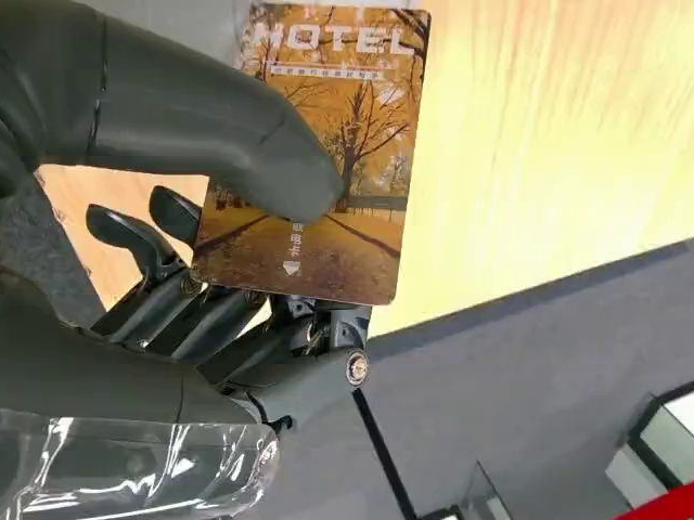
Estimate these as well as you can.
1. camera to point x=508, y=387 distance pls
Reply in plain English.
Point x=508, y=387 is at a depth of 215.5 cm.
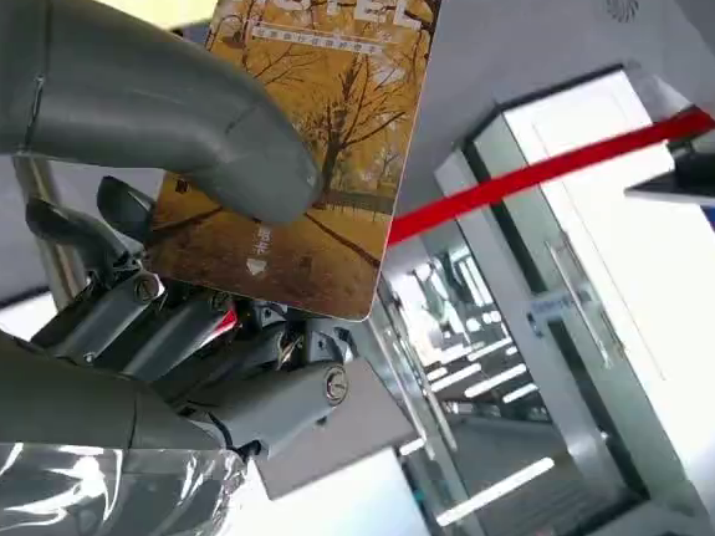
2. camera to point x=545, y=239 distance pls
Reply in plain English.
Point x=545, y=239 is at a depth of 345.4 cm.
